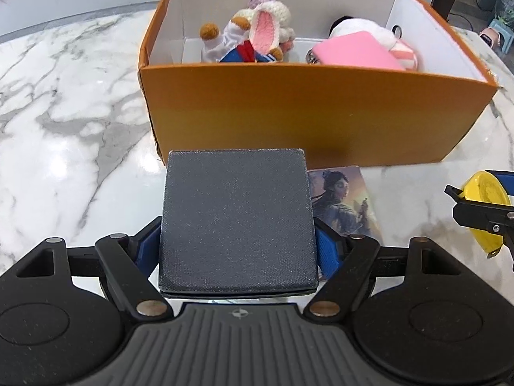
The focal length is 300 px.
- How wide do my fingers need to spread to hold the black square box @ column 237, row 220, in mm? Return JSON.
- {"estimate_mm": 61}
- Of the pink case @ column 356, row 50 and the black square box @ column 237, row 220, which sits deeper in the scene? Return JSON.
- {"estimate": "pink case"}
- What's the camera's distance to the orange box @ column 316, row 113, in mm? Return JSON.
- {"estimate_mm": 189}
